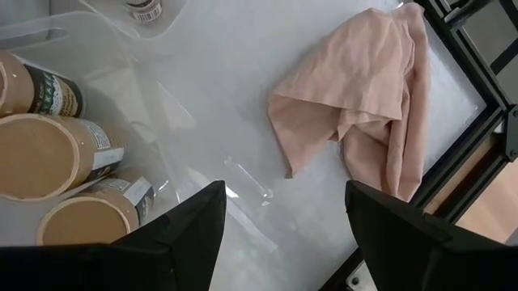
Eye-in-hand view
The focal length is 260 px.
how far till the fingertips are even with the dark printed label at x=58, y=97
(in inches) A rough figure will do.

5 in

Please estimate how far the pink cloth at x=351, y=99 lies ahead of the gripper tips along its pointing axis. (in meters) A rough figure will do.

0.18 m

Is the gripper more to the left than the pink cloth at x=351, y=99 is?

yep

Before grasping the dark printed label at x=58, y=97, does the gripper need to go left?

yep

